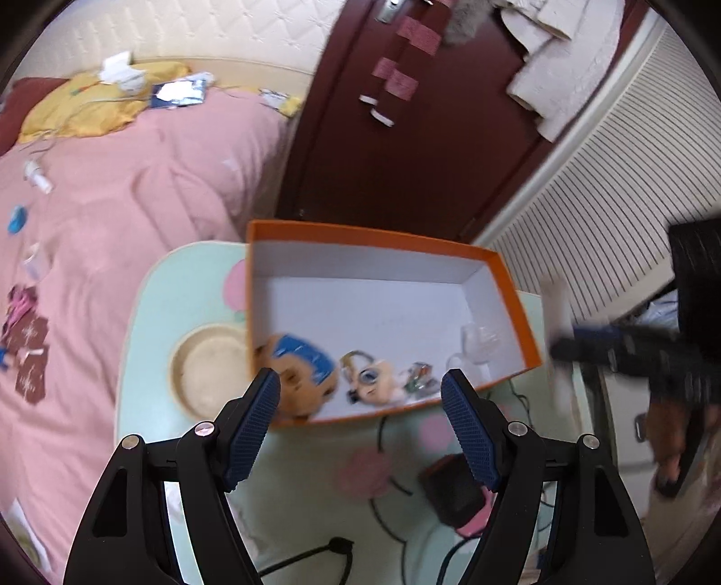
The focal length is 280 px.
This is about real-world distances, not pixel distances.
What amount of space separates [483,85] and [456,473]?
0.902 metres

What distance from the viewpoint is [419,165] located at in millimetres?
828

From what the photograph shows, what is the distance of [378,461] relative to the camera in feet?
0.591

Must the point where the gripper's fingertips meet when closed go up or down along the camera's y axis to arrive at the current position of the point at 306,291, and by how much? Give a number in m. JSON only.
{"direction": "up", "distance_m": 0.043}

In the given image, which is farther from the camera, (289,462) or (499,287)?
(499,287)

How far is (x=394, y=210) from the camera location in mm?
998

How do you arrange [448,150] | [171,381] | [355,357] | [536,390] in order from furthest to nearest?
[448,150], [536,390], [355,357], [171,381]

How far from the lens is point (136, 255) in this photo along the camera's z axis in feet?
0.876

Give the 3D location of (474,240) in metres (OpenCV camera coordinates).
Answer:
(0.491, -0.259, 1.073)

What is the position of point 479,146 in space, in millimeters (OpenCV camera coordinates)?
(398, -505, 739)

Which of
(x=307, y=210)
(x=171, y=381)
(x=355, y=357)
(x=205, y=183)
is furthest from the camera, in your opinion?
(x=307, y=210)

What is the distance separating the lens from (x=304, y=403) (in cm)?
15.9

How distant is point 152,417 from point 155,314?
0.077 meters

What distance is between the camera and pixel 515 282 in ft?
2.798

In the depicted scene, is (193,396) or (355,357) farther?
(355,357)

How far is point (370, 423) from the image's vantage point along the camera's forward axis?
0.197 m

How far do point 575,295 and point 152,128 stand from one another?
1.147 metres

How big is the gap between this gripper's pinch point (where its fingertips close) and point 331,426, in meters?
0.080

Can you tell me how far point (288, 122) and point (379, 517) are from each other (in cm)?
91.2

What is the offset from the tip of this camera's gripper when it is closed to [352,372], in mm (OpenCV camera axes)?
(-4, 20, 77)

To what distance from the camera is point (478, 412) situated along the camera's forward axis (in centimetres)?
7.8

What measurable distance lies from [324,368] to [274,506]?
0.104 m

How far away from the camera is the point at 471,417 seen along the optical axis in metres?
0.079

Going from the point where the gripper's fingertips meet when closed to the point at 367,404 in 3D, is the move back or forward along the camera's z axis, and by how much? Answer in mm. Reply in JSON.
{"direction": "forward", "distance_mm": 70}

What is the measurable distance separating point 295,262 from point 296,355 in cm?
7.8

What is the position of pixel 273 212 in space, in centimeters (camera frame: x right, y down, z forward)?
(-33.0, -34.7, 100.8)

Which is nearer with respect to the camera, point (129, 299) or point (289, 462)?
point (289, 462)
